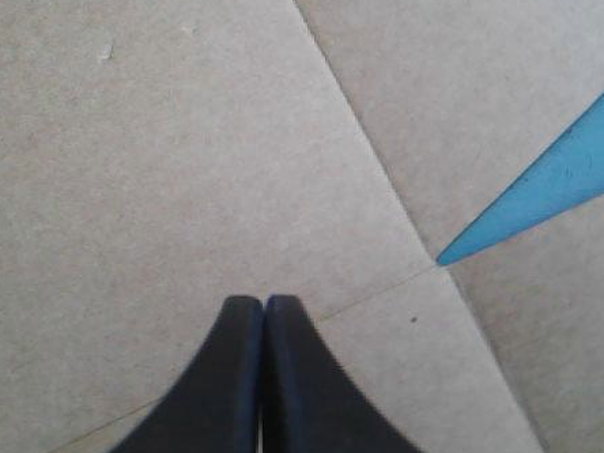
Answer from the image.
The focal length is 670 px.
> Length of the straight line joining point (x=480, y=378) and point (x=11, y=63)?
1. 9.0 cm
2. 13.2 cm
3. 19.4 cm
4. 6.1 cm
3.
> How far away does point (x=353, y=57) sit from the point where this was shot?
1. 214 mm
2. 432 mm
1.
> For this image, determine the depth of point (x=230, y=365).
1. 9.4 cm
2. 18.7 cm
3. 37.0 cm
1.
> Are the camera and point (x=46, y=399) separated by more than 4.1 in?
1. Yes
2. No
1.
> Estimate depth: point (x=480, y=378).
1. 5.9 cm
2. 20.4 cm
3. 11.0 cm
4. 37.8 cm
2.
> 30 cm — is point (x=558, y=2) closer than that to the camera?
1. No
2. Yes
2.
